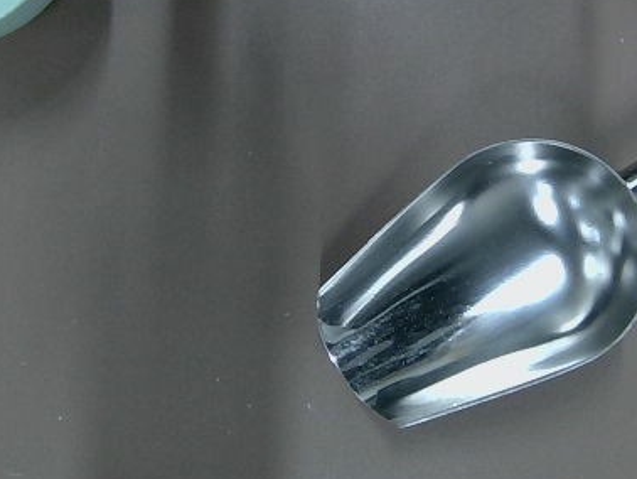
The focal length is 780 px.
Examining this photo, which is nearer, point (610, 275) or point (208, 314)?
point (610, 275)

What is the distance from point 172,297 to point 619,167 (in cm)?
21.7

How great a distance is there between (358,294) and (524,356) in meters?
0.08

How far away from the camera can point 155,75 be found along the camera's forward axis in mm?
371

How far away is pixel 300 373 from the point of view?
1.192 feet

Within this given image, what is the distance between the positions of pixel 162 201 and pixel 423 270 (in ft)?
0.41

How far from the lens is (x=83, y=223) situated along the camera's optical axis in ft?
1.22

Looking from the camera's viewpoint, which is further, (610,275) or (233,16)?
(233,16)

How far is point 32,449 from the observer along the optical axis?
0.37m

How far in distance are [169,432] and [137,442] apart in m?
0.01

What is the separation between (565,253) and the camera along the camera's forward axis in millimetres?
335

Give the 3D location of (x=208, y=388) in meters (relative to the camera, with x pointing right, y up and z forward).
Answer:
(-0.051, -0.068, 0.365)

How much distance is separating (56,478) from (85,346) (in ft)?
0.20

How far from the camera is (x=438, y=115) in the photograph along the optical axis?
1.189 ft

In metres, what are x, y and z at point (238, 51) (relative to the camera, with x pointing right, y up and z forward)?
(-0.038, 0.090, 0.369)

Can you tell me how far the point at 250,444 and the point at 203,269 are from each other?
0.272ft

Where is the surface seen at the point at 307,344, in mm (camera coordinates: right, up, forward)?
(-5, -48, 363)

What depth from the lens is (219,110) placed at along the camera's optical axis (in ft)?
1.21

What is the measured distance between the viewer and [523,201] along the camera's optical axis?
0.34 metres

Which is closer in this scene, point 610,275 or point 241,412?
point 610,275

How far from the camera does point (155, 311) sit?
36.8cm
